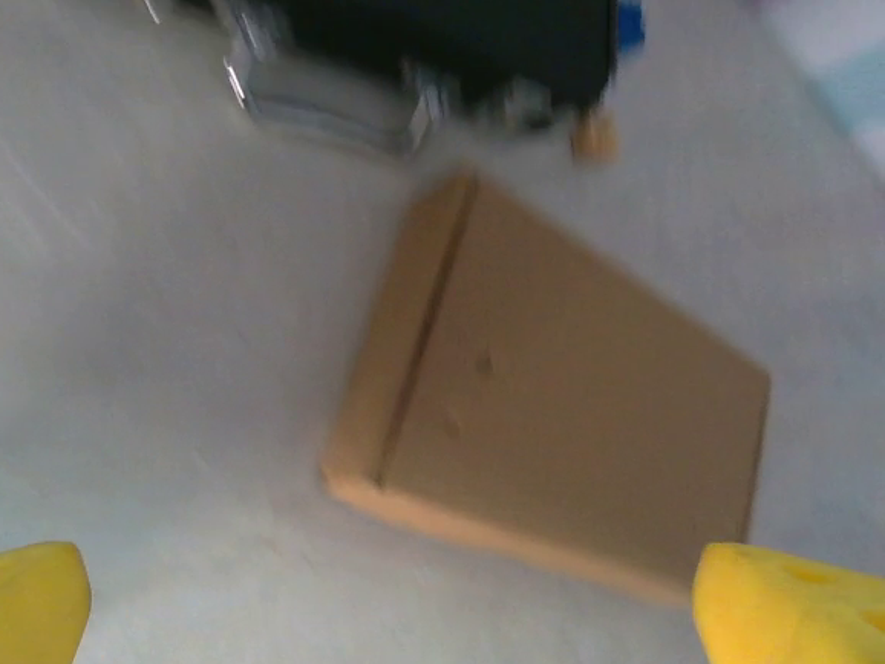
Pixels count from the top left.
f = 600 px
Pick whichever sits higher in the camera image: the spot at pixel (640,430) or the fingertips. The spot at pixel (640,430)
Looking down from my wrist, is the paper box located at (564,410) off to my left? No
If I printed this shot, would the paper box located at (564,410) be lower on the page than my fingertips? No
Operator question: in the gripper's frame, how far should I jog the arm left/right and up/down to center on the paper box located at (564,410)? 9.0 cm right / 8.9 cm down
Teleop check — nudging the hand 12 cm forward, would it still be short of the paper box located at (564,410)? Yes
